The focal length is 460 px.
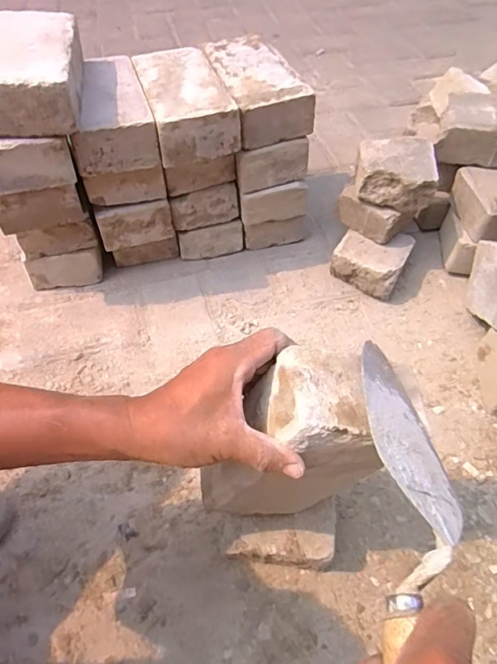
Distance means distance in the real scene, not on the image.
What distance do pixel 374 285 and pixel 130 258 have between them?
15.16 inches

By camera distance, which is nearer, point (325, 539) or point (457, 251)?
point (325, 539)

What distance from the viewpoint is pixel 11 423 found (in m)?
0.29

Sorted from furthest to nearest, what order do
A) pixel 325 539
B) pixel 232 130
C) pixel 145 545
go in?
1. pixel 232 130
2. pixel 145 545
3. pixel 325 539

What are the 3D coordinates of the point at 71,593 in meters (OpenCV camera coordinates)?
(-0.185, 0.272, 0.484)

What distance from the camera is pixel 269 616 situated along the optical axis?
47.3cm

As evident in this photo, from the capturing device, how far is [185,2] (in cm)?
135.7

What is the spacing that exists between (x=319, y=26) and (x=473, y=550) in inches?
52.28

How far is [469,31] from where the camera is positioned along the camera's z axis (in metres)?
1.27

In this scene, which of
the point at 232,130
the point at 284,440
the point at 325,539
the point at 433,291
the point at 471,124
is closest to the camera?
the point at 284,440

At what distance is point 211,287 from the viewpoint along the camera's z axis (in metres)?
0.73

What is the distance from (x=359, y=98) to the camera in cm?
105.9

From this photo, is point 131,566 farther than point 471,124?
No

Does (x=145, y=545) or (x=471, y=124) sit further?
(x=471, y=124)

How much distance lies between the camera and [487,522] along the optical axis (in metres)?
0.53

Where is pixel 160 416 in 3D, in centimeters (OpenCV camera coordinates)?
(-5.7, 5.5, 30.2)

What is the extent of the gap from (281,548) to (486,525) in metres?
0.25

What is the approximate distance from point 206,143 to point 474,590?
1.953ft

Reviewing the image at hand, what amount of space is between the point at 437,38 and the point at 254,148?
943mm

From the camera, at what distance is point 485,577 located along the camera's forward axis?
1.606ft

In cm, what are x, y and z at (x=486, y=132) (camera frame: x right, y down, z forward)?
(33.8, -28.4, 66.0)

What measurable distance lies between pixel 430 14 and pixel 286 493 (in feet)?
4.86

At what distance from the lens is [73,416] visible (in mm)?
299
